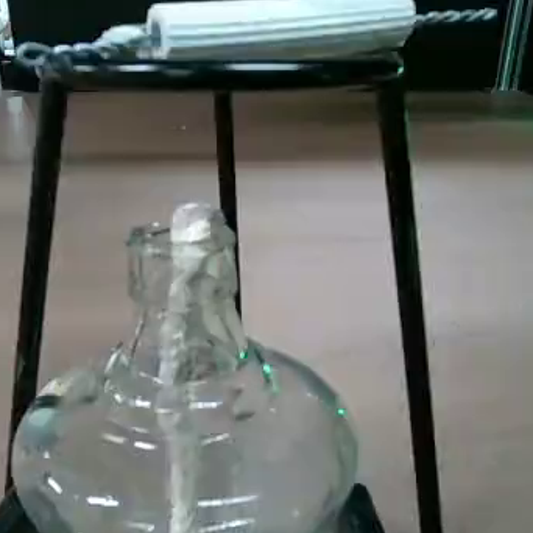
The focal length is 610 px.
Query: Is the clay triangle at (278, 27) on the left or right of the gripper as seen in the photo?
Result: Right
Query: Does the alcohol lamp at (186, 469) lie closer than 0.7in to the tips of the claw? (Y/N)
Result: N
